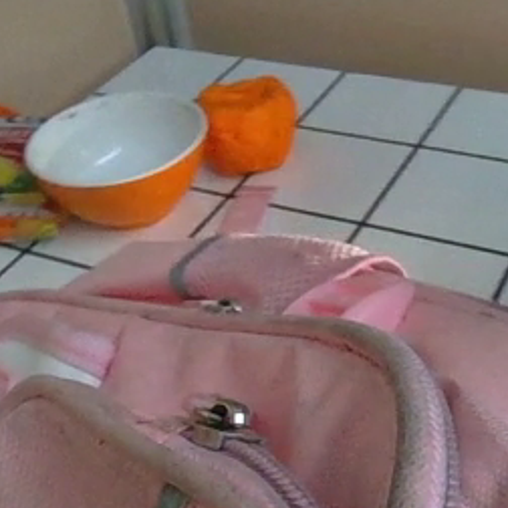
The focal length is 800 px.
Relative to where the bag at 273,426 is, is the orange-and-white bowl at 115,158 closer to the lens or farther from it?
farther
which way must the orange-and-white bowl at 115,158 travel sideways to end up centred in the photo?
right
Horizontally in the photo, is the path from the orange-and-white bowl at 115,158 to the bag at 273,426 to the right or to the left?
right
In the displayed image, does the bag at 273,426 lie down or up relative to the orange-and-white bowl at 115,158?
down
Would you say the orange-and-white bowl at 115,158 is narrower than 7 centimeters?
no
